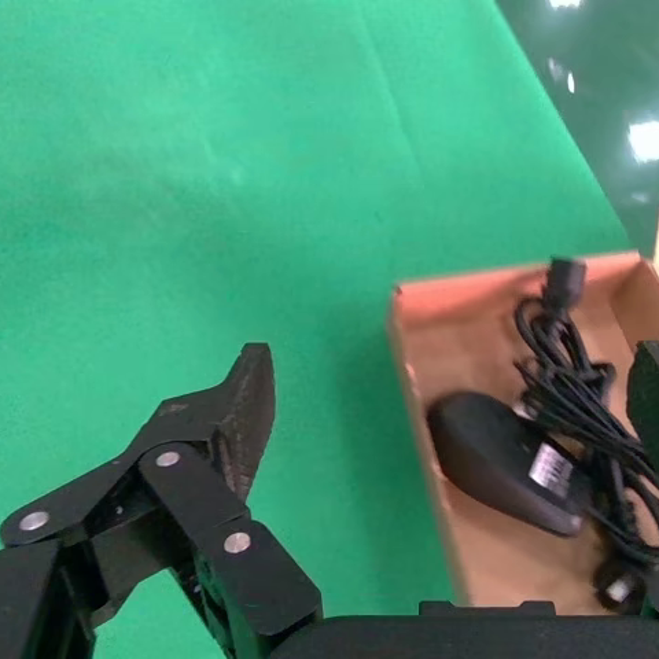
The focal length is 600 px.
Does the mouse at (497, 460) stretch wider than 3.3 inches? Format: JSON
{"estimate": false}

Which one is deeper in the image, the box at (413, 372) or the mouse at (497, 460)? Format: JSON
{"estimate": "box"}

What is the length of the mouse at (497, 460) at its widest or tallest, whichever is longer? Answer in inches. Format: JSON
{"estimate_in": 4.0}

